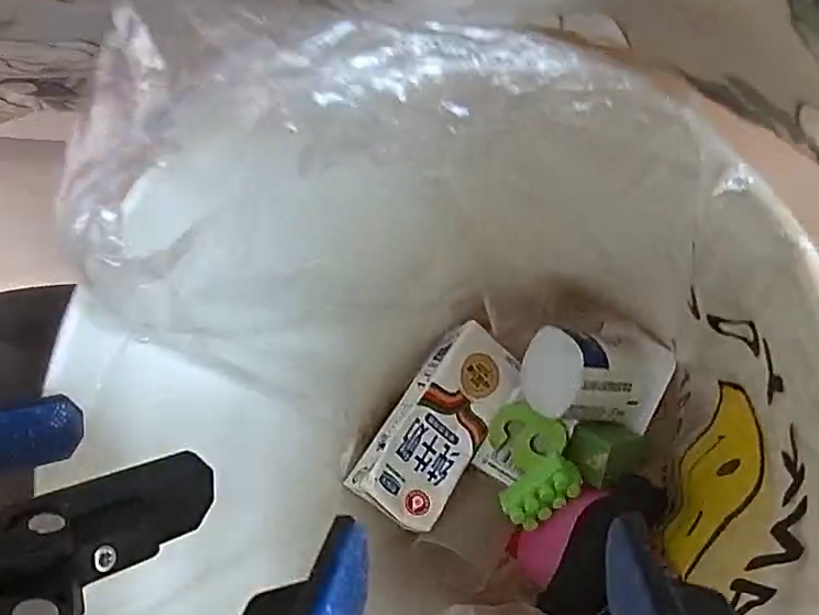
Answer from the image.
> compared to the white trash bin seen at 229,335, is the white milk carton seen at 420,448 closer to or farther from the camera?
Farther
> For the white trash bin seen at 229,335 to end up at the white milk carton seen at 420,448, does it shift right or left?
Right
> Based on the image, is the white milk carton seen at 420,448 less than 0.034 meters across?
No
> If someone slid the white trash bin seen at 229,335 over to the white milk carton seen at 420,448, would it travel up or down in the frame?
Down
